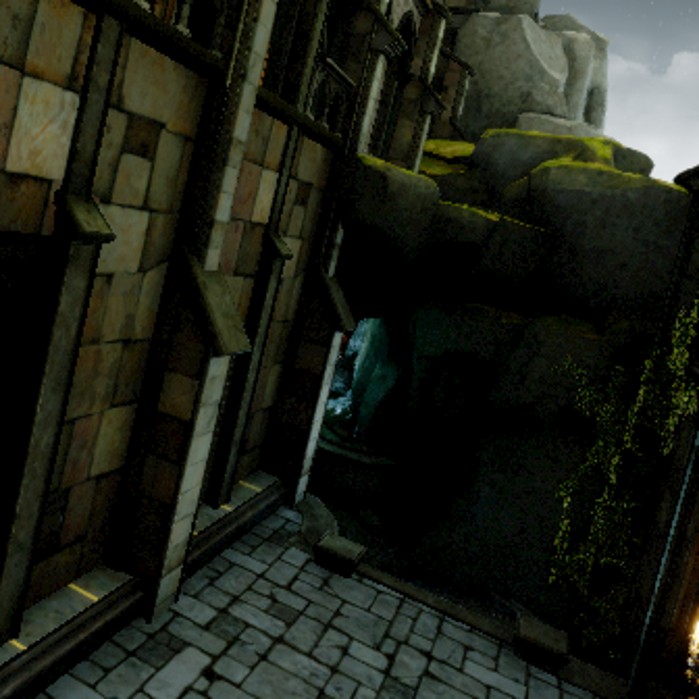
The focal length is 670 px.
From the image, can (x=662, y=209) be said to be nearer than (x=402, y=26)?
Yes

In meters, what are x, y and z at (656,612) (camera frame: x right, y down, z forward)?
(4.97, 4.24, 12.59)

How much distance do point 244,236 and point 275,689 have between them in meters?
7.35

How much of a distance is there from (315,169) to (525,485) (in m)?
9.71

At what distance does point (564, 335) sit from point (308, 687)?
11509mm

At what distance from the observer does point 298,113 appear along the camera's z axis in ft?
41.3

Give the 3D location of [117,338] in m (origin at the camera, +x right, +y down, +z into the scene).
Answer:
(-3.42, -0.20, 9.41)

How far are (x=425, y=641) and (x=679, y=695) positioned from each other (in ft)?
12.6

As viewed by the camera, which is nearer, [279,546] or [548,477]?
[279,546]

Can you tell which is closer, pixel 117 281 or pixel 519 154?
pixel 117 281

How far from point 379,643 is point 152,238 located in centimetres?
788

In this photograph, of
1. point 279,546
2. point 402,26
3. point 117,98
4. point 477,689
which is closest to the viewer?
point 117,98

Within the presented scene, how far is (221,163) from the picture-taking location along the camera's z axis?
988cm

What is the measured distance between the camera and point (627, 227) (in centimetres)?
1886

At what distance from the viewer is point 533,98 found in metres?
27.0

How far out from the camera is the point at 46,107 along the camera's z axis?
22.2 ft

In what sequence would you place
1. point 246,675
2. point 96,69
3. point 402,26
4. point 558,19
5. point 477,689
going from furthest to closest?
point 558,19
point 402,26
point 477,689
point 246,675
point 96,69

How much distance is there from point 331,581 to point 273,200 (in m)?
7.56

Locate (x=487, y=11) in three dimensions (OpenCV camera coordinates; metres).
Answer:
(5.99, -14.98, 28.59)

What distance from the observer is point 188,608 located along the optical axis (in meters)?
11.5

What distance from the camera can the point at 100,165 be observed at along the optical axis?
7.92 m

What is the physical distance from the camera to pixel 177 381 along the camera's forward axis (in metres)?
10.3

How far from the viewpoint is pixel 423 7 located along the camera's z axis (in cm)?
1975
